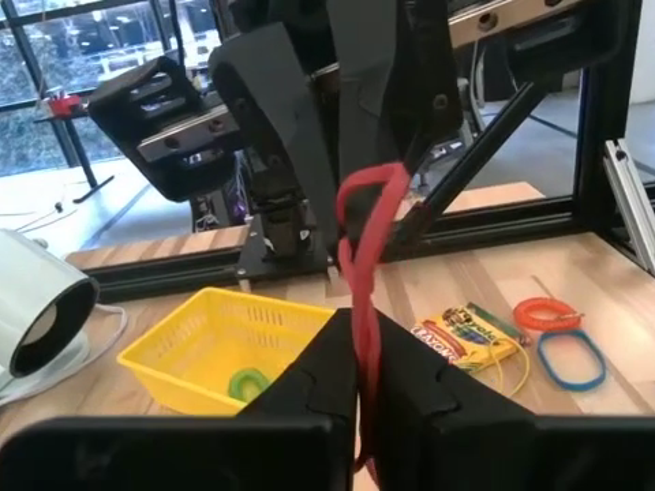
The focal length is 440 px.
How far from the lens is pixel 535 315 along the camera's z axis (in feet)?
1.311

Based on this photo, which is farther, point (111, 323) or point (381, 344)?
point (111, 323)

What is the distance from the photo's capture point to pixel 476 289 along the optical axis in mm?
453

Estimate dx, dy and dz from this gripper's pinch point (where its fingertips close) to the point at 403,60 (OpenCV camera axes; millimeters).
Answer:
(14, -74, 19)

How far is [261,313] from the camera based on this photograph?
401 millimetres

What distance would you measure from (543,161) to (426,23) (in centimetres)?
308.3

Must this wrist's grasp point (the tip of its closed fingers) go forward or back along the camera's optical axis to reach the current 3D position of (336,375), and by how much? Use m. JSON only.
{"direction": "back", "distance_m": 0.040}

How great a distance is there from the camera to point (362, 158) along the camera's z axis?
4.38 inches

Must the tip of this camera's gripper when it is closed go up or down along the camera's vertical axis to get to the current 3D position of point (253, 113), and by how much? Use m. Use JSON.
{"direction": "up", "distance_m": 0.064}

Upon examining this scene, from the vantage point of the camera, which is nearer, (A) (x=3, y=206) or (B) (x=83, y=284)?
(B) (x=83, y=284)

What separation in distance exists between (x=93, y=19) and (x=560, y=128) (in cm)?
388.3

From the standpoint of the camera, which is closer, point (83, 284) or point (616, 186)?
point (83, 284)

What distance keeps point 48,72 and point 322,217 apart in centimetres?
470.3

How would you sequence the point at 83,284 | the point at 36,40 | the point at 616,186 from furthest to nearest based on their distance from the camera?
the point at 36,40, the point at 616,186, the point at 83,284

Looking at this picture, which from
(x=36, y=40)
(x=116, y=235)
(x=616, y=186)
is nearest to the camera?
(x=616, y=186)

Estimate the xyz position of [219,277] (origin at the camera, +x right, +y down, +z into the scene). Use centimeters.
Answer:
(-13.4, 4.0, 54.2)

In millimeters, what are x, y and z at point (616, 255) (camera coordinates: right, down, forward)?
(304, 11, 468)

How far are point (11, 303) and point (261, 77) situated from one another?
355mm

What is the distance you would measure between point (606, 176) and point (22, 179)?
205.79 inches

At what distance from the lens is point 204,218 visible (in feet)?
7.812

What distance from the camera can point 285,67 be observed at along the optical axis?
0.429 feet

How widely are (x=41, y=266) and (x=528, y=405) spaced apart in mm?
423

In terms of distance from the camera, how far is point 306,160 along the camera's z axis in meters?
0.118

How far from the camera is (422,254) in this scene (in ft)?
1.738

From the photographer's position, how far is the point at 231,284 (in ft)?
1.779

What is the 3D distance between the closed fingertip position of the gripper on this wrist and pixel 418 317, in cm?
33.3

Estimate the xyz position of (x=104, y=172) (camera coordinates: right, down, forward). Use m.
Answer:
(-2.132, -0.696, 4.167)
